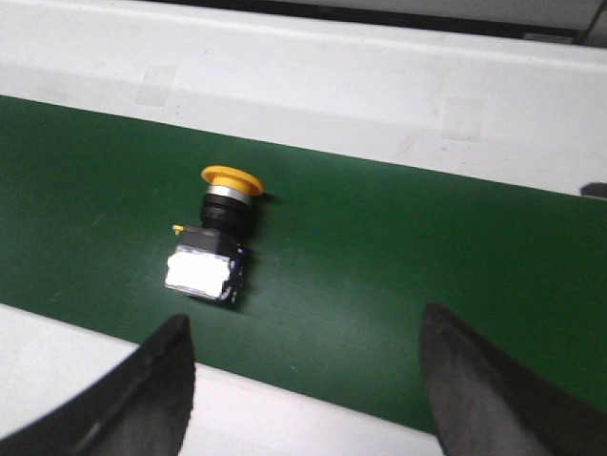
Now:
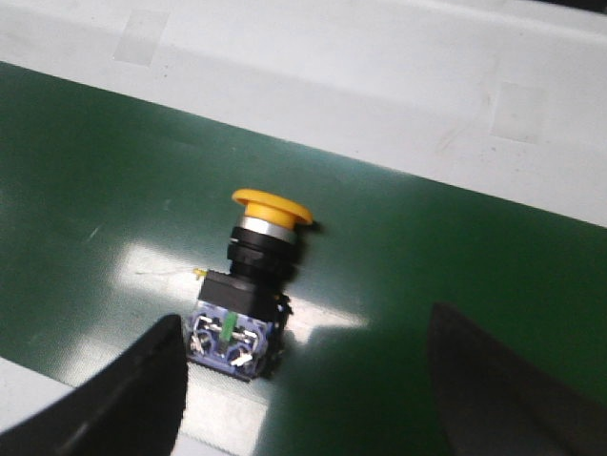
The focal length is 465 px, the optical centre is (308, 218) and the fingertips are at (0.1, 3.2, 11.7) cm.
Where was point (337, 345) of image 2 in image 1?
[286, 280]
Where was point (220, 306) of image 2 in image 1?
[194, 249]
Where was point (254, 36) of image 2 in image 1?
[247, 78]
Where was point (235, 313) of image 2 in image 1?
[205, 253]
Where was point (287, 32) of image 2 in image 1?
[273, 73]
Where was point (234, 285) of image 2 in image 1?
[204, 233]
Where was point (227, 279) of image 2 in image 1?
[199, 229]
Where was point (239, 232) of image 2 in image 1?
[207, 196]
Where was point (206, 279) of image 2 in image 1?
[183, 231]
